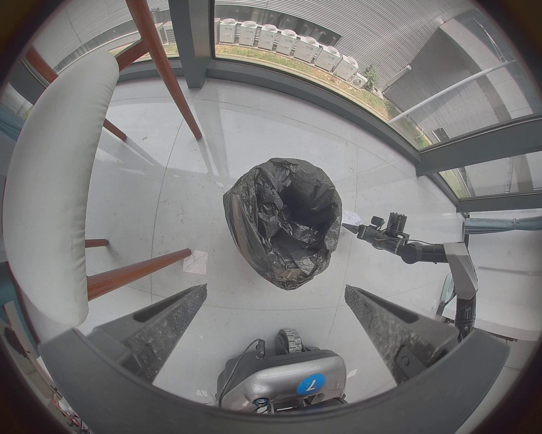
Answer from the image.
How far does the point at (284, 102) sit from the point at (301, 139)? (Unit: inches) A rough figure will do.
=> 8 inches.
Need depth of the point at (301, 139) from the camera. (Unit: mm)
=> 563 millimeters.
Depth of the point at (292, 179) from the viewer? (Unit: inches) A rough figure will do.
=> 11 inches.
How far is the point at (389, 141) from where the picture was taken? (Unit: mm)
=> 670 millimeters.
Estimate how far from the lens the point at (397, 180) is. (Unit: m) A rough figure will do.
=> 0.70 meters.
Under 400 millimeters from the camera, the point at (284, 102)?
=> Nope.
